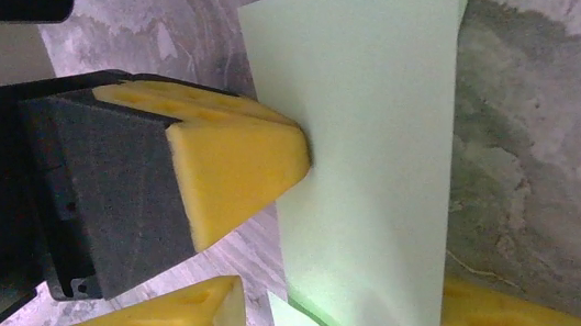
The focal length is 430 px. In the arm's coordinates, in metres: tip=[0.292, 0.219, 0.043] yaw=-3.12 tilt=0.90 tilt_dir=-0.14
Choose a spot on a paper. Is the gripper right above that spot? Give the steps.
Paper: pixel (352, 51)
Going straight down, the gripper lands at: (393, 254)
Offset right in the image ≈ -0.017 m
Offset up in the image ≈ 0.048 m
Image right, in the arm's axes = (cos(yaw), sin(yaw)) = (cos(-3.12), sin(-3.12)) = (-1.000, -0.022)
Image up, in the arm's axes = (-sin(yaw), cos(yaw)) = (0.022, -1.000)
Move = offset right · image right + offset up · image up = -0.017 · (-1.000, -0.022) + 0.048 · (0.022, -1.000) = (0.018, -0.048) m
New position = tip + move = (0.292, 0.219) + (0.018, -0.048) = (0.310, 0.171) m
Length of the move = √(0.018² + (-0.048)²) = 0.051 m
Lined up (within 0.02 m)? 0.051 ≥ 0.02, so no
